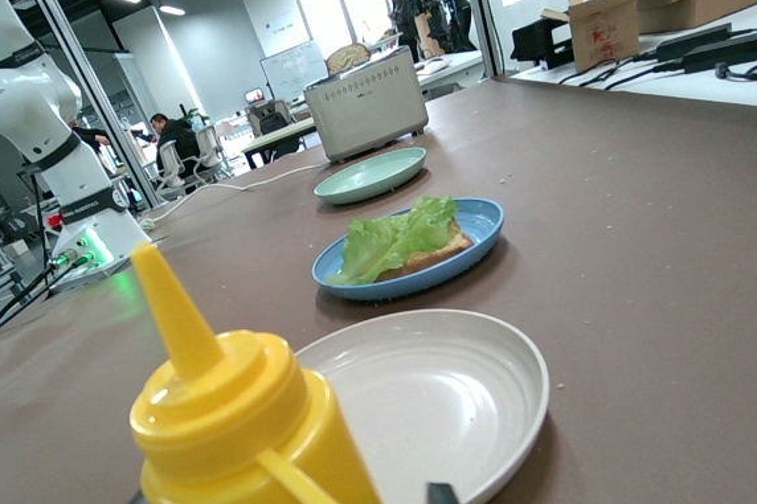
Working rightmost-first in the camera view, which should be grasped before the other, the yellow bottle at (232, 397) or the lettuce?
The lettuce.
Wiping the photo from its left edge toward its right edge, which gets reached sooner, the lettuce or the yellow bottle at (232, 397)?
The yellow bottle.
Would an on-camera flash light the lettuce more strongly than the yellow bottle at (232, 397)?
No.
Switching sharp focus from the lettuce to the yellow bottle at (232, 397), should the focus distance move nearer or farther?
Nearer.
